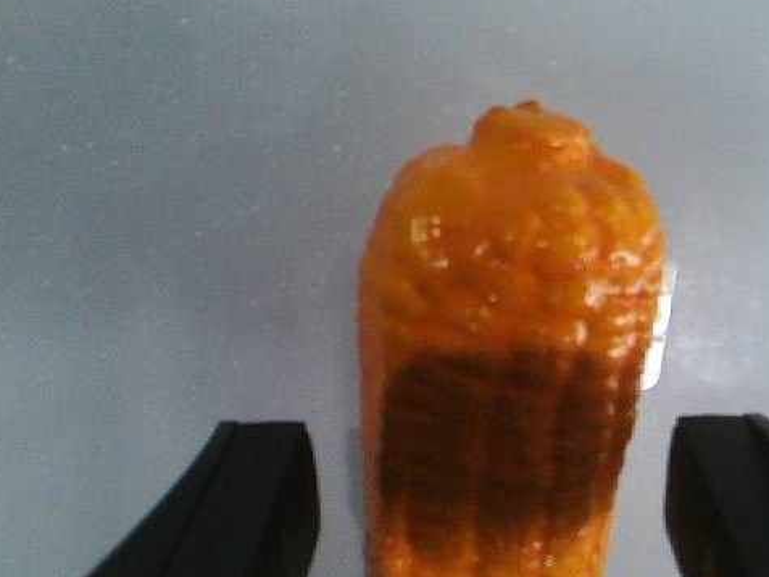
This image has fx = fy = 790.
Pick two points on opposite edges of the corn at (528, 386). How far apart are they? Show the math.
Actual size ≈ 4.1 cm
Opposite edges: (361, 386), (637, 386)
Apparent size = 637 − 361 = 276 px
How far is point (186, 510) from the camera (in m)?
0.092
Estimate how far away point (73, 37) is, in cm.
13.9
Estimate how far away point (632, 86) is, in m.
0.144
